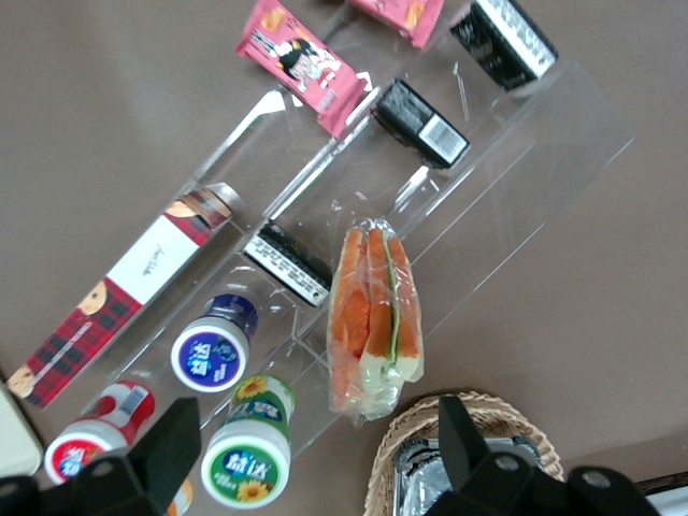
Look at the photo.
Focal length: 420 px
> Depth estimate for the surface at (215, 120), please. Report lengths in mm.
It's roughly 430 millimeters from the lens.
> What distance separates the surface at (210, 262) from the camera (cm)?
Roughly 45.7 centimeters.
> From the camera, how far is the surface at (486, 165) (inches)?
It's 17.8 inches away.
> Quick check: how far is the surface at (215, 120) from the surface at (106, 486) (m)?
They're about 0.401 meters apart.
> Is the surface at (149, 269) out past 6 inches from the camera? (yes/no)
Yes
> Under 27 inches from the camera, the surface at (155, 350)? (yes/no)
Yes
